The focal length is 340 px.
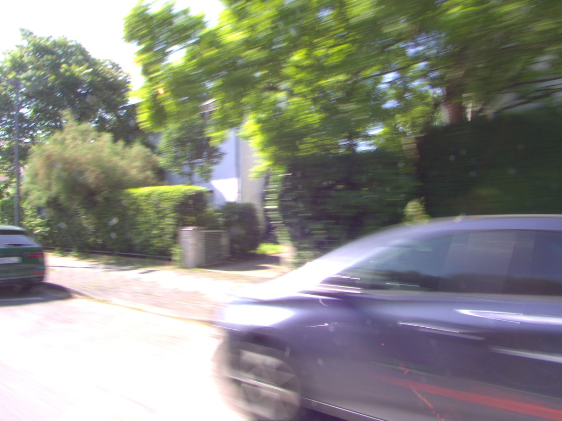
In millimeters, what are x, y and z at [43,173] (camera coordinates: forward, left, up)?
(10613, 7459, 1118)

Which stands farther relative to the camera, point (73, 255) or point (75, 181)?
point (73, 255)

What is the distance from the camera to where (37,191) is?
12.4m

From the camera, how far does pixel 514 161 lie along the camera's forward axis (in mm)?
5762

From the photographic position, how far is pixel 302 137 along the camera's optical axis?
7796mm

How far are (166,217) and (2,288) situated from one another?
4125 mm

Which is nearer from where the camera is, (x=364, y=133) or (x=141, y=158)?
(x=364, y=133)

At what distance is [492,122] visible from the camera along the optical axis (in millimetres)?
6053

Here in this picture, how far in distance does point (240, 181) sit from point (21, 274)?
37.5 feet

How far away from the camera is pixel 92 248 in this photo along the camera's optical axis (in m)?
12.8

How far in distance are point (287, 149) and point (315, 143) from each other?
31.8 inches

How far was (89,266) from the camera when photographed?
10032mm

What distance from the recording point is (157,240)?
1038 centimetres

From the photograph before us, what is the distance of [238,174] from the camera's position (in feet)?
57.2

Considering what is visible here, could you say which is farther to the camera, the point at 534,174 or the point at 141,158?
the point at 141,158

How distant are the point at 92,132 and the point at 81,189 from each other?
7.13ft

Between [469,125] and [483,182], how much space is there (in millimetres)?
1040

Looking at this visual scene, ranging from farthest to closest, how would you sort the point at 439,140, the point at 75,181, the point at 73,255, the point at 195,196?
the point at 73,255, the point at 75,181, the point at 195,196, the point at 439,140

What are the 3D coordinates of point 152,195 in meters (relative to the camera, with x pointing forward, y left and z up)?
(10.53, 3.98, 0.45)

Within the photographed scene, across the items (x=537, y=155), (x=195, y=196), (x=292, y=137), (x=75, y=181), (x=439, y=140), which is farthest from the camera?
(x=75, y=181)

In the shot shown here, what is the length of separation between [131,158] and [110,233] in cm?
395

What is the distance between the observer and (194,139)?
493 inches

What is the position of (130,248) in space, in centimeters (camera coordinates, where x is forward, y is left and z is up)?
(1188, 526, -129)
